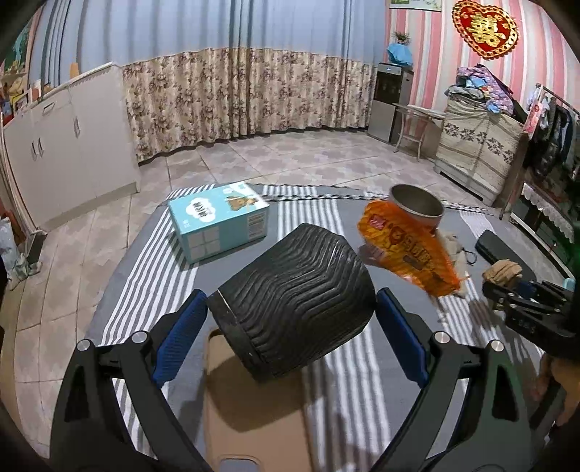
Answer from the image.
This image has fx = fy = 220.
| depth to the black ribbed bin @ (294,298) | 0.092 metres |
| the grey striped rug @ (152,261) depth estimate | 0.228 metres |
| distance camera to the light blue box @ (218,222) | 0.227 metres |
| the spot at pixel (307,390) vs the spot at pixel (184,163) nearer | the spot at pixel (307,390) |
| closest between the spot at pixel (328,266) and the spot at pixel (437,182) | the spot at pixel (328,266) |
